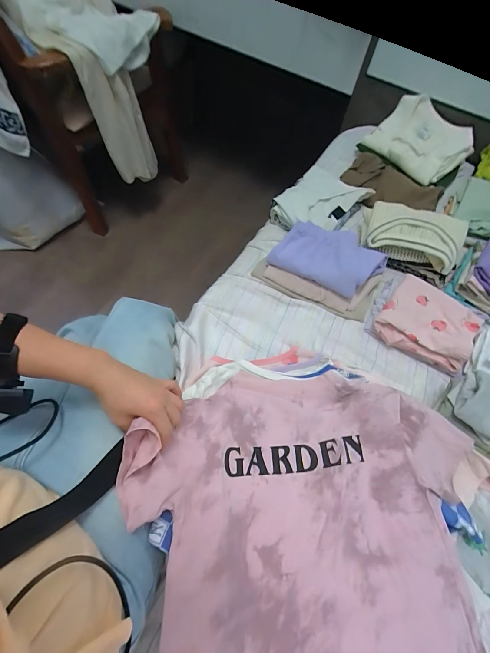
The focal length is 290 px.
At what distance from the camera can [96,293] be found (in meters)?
1.446

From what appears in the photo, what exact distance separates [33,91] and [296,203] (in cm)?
82.9

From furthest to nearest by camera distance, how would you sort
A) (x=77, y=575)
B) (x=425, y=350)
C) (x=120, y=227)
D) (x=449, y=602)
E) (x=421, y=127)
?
1. (x=120, y=227)
2. (x=421, y=127)
3. (x=425, y=350)
4. (x=449, y=602)
5. (x=77, y=575)

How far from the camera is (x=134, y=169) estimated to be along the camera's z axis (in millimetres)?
1138

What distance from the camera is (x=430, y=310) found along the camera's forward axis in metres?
0.584

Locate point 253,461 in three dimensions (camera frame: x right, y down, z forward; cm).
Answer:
(1.2, 20.4, 44.3)

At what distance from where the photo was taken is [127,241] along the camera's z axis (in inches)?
53.38

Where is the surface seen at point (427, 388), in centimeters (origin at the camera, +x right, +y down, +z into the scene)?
(34.4, 11.7, 55.4)

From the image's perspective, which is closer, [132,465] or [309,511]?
[132,465]

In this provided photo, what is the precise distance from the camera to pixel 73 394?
16.91 inches

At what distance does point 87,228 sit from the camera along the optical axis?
1.343 metres

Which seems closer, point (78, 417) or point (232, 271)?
point (78, 417)

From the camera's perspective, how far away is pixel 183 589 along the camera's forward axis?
337 mm

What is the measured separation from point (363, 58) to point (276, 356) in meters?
0.891

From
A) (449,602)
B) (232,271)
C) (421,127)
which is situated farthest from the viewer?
(421,127)

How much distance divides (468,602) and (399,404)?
0.852 feet

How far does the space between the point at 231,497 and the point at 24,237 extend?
52.82 inches

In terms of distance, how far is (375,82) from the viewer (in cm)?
83.7

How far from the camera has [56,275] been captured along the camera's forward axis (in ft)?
4.586

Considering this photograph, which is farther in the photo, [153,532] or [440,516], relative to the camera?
[440,516]

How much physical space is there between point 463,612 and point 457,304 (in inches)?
19.11

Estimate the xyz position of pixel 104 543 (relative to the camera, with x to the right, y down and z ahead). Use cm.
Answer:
(-15.3, 23.6, 31.8)

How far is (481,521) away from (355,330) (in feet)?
1.176
